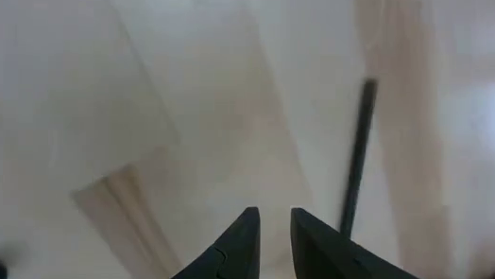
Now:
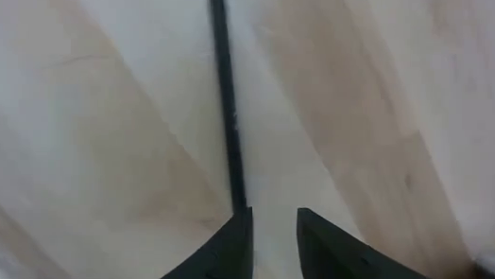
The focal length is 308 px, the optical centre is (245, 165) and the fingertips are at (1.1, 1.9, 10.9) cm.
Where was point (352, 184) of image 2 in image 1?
[405, 240]
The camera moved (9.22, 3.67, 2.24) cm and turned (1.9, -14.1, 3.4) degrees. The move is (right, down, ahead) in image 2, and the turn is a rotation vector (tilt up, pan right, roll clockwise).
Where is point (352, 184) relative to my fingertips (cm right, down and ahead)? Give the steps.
In image 1: (405, 240)
Lens distortion: small
Corrected for the turn = (405, 240) rotated by (-1.9, 14.1, -3.4) degrees = (526, 252)
Parallax in x = 526 − 352 = 174 px
Pixels from centre = 526 − 245 = 281 px
Depth = (focal length × move right − pixels from centre × move ahead) / parallax = (308 × 9.22 − 281 × 2.24) / 174 = (2839.76 − 629.44) / 174 = 2210.32 / 174 = 12.7 cm
Right of the camera = (x − centre x) × depth / focal length = (352 − 245) × 12.7 / 308 = 4.4 cm
Down from the camera = (y − centre y) × depth / focal length = (184 − 165) × 12.7 / 308 = 0.8 cm
From the fingertips = (right, down, depth) − fingertips = (4.4, 0.8, 12.7) − (1.1, 1.9, 10.9) = (3.3, -1.1, 1.8) cm
Between the fingers? no
